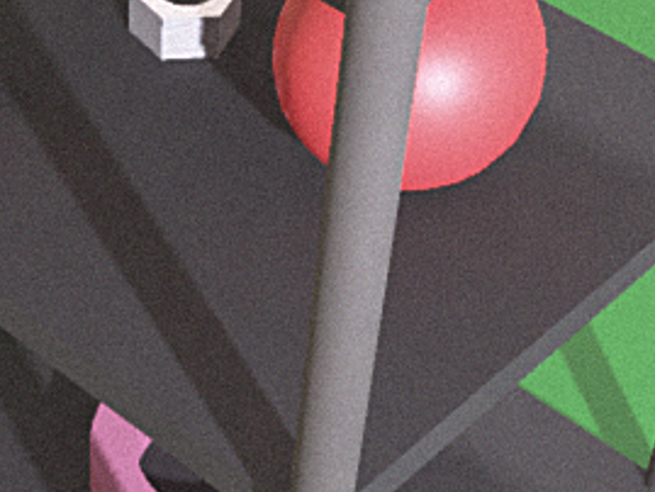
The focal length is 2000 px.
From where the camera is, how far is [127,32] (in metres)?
0.668

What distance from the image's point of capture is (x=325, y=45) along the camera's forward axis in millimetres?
579

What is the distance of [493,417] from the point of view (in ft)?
2.610

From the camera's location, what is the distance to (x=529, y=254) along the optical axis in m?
0.607

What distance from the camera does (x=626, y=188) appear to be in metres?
0.631
